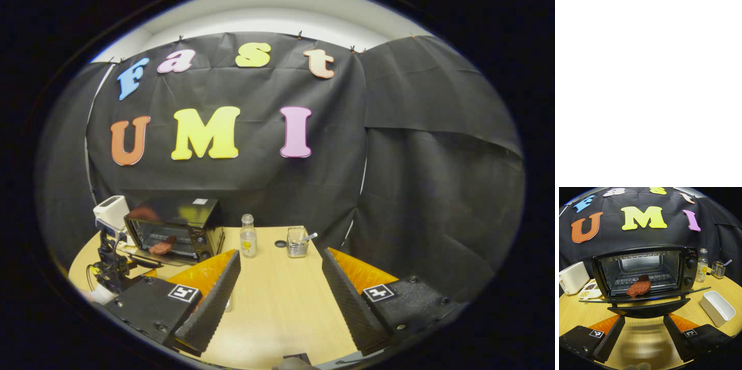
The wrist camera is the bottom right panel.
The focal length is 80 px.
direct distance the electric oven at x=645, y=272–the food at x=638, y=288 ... 16.1 centimetres.
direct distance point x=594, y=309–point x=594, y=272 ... 15.2 centimetres.
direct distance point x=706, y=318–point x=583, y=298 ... 47.4 centimetres.
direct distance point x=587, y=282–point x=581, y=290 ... 12.9 centimetres.
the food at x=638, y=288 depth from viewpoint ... 23.3 centimetres.
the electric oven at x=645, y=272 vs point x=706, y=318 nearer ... Point x=706, y=318.
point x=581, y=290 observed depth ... 30.2 centimetres.
